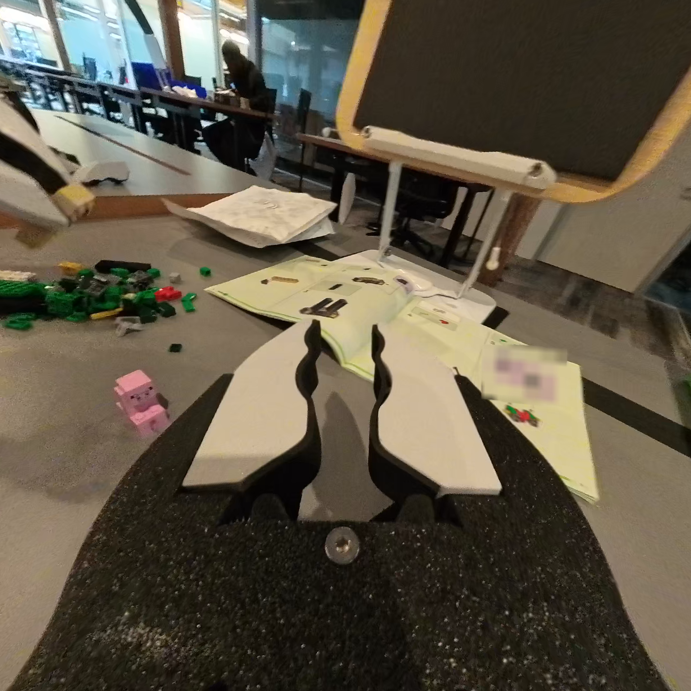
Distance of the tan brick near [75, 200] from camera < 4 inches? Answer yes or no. No.
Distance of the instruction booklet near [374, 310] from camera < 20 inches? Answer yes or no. Yes.
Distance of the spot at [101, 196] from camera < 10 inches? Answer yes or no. No.
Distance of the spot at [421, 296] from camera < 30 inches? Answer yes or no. Yes.
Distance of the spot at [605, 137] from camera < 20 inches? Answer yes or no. Yes.
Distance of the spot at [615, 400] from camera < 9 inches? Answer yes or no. No.
